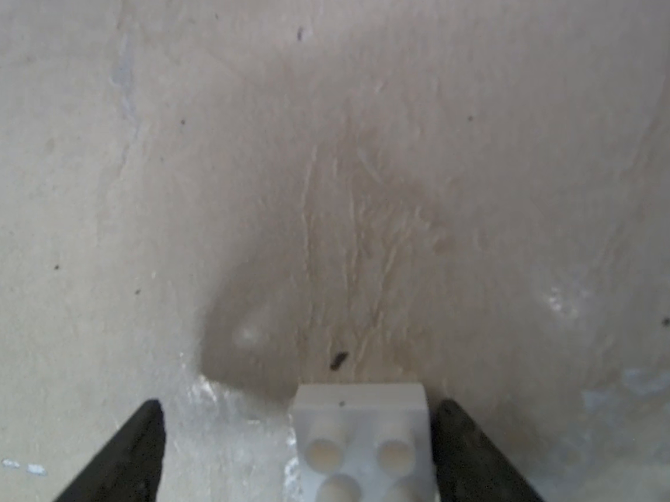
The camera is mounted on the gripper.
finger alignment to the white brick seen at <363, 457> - right by 16 mm, then down by 1 mm
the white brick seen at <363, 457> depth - 91 mm
